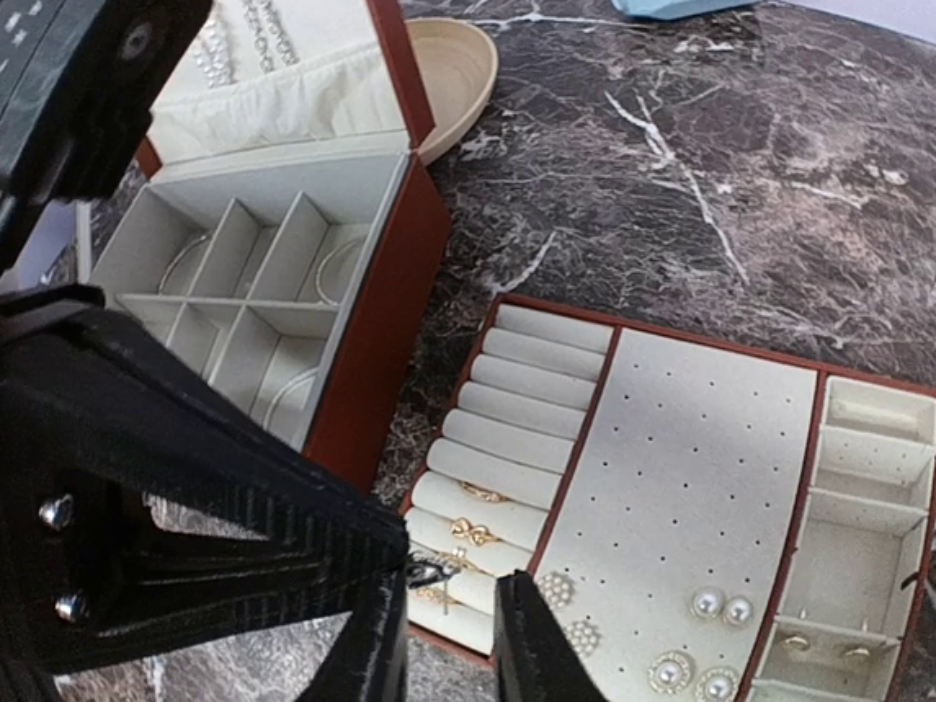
Please report the distance between the fingertips and the case at [716, 506]. (in centimetres)
Answer:
Approximately 13.5 cm.
